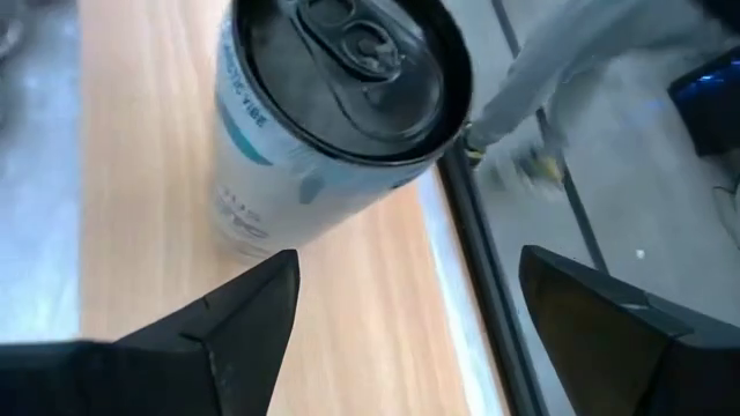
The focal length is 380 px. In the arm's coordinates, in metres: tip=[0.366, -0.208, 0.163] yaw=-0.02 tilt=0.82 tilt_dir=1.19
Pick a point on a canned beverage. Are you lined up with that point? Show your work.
Canned beverage: at (345, 76)
Where the gripper would land if lowered straight down: (312, 315)
Offset right in the image ≈ -0.031 m, ignoring height (the point only appears right of the landing spot because of the viewpoint)
Offset up in the image ≈ 0.031 m
Image right, in the arm's axes = (cos(yaw), sin(yaw)) = (cos(-0.02), sin(-0.02)) = (1.000, -0.020)
Image up, in the arm's axes = (-sin(yaw), cos(yaw)) = (0.020, 1.000)
Move = offset right * image right + offset up * image up = -0.031 * (1.000, -0.020) + 0.031 * (0.020, 1.000) = (-0.030, 0.032) m
New position = tip + move = (0.366, -0.208) + (-0.030, 0.032) = (0.336, -0.176) m
Length of the move = sqrt((-0.030)^2 + 0.032^2) = 0.044 m
Lined up (within 0.02 m)? 0.044 >= 0.02, so no
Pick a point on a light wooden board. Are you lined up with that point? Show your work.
Light wooden board: at (371, 364)
Where the gripper would land if lowered straight down: (312, 315)
Offset right in the image ≈ 0.037 m
Offset up in the image ≈ -0.025 m
Image right, in the arm's axes = (cos(yaw), sin(yaw)) = (cos(-0.02), sin(-0.02)) = (1.000, -0.020)
Image up, in the arm's axes = (-sin(yaw), cos(yaw)) = (0.020, 1.000)
Move = offset right * image right + offset up * image up = 0.037 * (1.000, -0.020) + (-0.025) * (0.020, 1.000) = (0.036, -0.026) m
New position = tip + move = (0.366, -0.208) + (0.036, -0.026) = (0.402, -0.234) m
Length of the move = sqrt(0.036^2 + (-0.026)^2) = 0.044 m
Lined up (within 0.02 m)? 0.044 >= 0.02, so no
